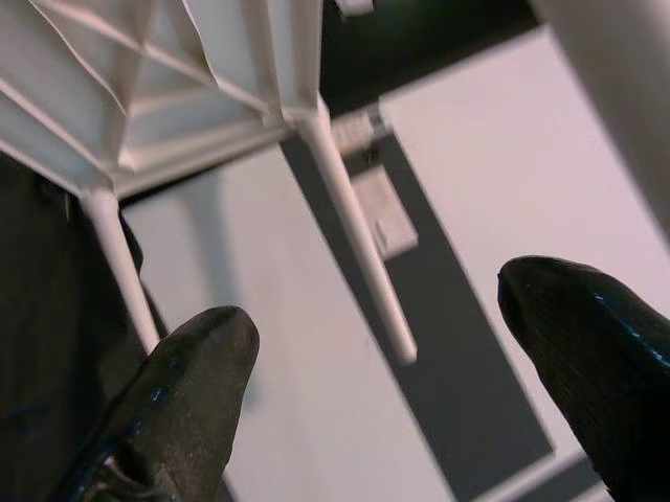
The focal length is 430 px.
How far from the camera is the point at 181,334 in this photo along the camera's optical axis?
81 millimetres

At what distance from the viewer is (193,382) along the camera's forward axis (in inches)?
2.84

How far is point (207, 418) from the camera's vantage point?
0.076 meters

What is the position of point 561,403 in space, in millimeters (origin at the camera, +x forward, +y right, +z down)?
(80, 43, 30)

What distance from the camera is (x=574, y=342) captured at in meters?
0.075

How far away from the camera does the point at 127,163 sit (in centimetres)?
35.1

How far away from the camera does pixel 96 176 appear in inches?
13.71

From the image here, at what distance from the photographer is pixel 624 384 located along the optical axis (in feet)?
0.207

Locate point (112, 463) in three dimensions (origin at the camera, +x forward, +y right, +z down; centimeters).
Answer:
(5.7, -3.0, 2.9)

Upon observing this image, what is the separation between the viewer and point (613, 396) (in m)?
0.066

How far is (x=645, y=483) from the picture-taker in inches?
2.41
